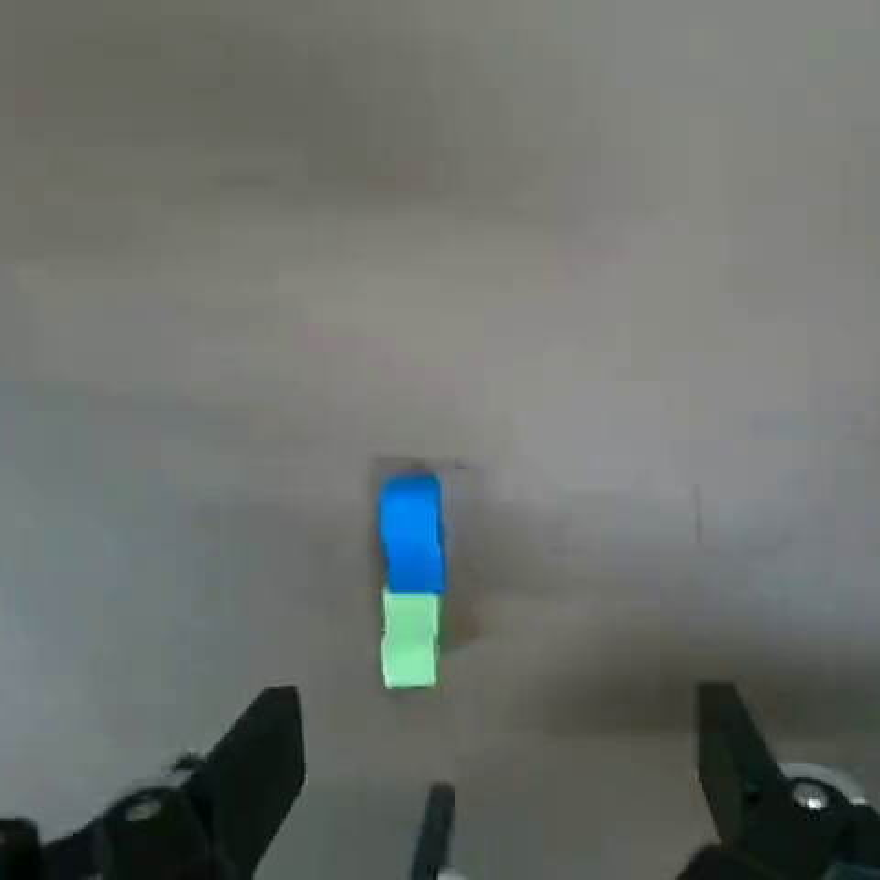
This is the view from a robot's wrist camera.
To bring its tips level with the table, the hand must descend 12.4 cm.
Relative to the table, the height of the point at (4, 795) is 0.0 cm.
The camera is 26.1 cm above the table.
